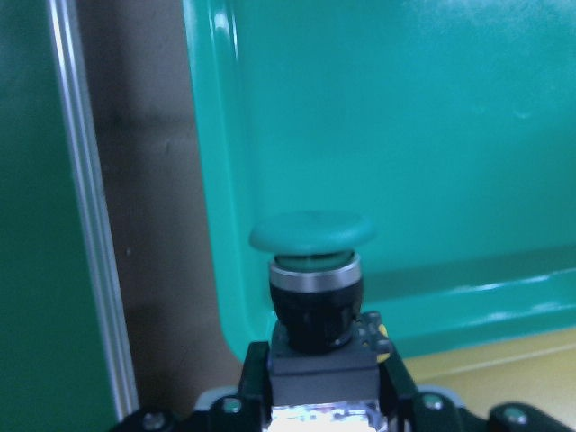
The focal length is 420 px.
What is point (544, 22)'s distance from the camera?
0.255 meters

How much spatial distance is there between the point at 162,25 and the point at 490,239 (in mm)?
231

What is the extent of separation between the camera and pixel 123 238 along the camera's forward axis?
0.760 ft

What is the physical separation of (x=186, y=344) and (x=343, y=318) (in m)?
0.141

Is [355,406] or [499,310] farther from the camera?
[499,310]

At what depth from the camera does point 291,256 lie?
0.442ft

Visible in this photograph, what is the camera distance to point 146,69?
22.6 centimetres

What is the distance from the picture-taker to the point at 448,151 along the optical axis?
252 mm

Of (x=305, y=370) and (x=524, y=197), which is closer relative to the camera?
(x=305, y=370)

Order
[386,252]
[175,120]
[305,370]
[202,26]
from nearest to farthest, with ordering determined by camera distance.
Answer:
1. [305,370]
2. [202,26]
3. [175,120]
4. [386,252]

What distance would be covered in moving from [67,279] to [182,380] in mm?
114

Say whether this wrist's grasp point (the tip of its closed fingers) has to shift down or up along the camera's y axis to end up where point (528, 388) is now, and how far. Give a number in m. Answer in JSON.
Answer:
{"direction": "down", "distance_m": 0.057}

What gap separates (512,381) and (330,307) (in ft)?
0.693

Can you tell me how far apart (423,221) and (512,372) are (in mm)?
120

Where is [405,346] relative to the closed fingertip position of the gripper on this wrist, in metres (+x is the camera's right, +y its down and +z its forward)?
(0.051, 0.013, 0.069)

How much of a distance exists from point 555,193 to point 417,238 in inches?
3.85

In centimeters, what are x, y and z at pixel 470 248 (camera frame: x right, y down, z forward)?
(11.1, 2.2, 26.0)

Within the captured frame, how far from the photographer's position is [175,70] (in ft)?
0.748

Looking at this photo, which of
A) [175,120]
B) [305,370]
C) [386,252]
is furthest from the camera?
[386,252]

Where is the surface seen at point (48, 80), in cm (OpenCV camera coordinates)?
(-9.0, -4.9, 15.2)

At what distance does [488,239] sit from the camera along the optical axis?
0.857 feet

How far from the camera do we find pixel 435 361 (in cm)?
23.2

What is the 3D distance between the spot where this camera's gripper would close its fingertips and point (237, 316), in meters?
0.071

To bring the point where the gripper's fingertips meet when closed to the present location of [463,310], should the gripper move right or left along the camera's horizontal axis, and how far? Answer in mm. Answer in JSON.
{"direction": "right", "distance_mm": 89}

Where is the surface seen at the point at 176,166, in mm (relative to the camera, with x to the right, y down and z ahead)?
(-65, -26, 233)

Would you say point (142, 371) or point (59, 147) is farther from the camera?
point (142, 371)

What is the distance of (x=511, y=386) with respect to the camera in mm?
273
